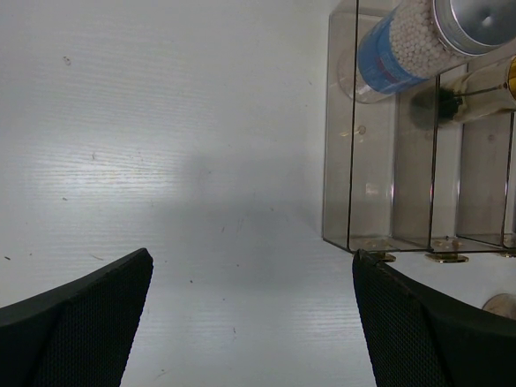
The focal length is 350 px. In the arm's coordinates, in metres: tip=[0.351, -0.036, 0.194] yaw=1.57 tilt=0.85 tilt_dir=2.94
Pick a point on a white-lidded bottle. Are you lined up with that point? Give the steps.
White-lidded bottle: at (427, 37)
Going straight down, the gripper lands at: (216, 222)
Error right in the picture ≈ 0.121 m
Error up in the picture ≈ 0.125 m
Picture right, in the arm's axes = (cos(yaw), sin(yaw)) = (cos(1.57), sin(1.57)) = (0.001, 1.000)
Picture up, in the arm's axes = (-sin(yaw), cos(yaw)) = (-1.000, 0.001)
Move = error right × picture right + error up × picture up = 0.121 × (0.001, 1.000) + 0.125 × (-1.000, 0.001) = (-0.125, 0.121) m
Goal = tip + move = (0.351, -0.036) + (-0.125, 0.121) = (0.226, 0.085) m
Length of the move = √((-0.125)² + 0.121²) = 0.174 m
Lined up (within 0.02 m)? 0.174 ≥ 0.02, so no
